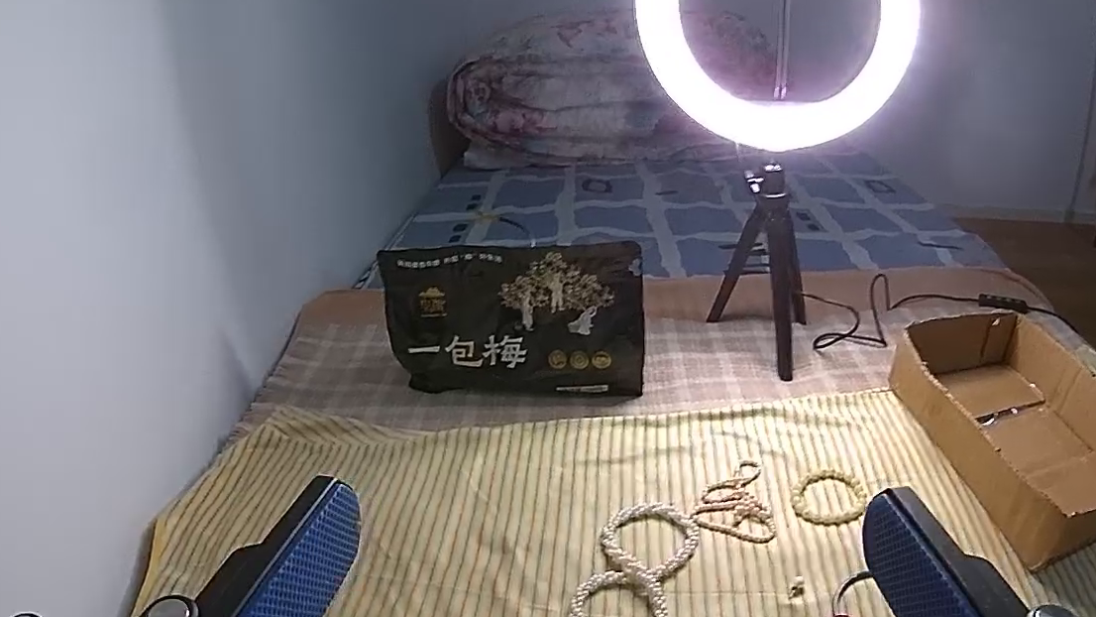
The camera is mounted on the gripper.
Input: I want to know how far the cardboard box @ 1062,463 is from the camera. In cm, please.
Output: 41.7cm
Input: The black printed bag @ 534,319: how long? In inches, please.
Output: 9.3in
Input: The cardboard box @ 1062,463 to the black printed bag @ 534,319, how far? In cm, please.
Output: 49.9cm
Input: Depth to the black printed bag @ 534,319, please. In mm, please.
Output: 538mm
